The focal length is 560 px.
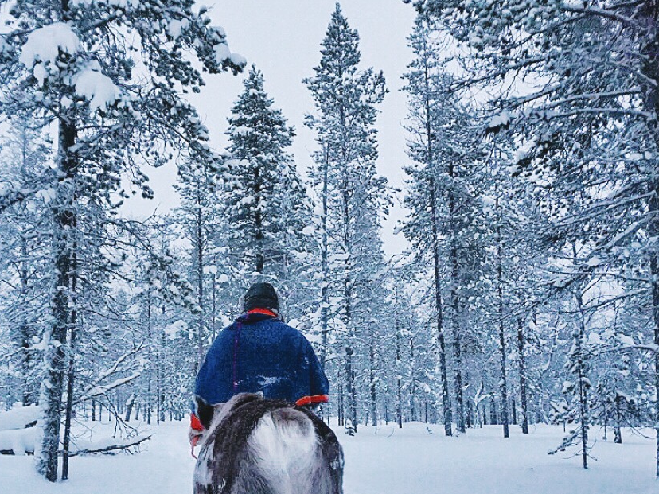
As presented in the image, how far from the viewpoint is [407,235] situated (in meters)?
29.3

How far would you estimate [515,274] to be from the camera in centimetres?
1904

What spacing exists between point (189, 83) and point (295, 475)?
10.5 metres

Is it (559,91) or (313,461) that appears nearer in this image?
(313,461)

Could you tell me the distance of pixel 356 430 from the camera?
1195 inches

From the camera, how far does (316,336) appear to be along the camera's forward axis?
2666cm

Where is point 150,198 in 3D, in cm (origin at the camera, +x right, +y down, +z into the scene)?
(-384, -101, 1173)

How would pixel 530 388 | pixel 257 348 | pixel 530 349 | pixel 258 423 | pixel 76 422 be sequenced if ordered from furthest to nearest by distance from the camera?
pixel 530 349 → pixel 530 388 → pixel 76 422 → pixel 257 348 → pixel 258 423

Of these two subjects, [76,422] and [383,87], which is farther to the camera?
[383,87]

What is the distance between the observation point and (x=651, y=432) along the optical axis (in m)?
39.2

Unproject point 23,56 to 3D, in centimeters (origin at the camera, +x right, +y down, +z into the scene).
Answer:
(-507, -311, 911)

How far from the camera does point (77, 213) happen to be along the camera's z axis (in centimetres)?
1046

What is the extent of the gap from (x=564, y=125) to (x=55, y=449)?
10749 millimetres

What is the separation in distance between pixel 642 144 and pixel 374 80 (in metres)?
21.8

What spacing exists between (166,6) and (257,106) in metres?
14.4

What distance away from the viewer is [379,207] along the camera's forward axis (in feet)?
102

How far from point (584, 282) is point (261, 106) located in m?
18.1

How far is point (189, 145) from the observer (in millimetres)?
11745

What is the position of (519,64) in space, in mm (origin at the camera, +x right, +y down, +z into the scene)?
(3068, -2948, 10077)

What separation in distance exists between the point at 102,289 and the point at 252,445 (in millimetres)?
9843

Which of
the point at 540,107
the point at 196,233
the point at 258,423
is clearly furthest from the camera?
the point at 196,233

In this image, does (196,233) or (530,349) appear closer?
(530,349)

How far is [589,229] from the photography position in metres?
10.3
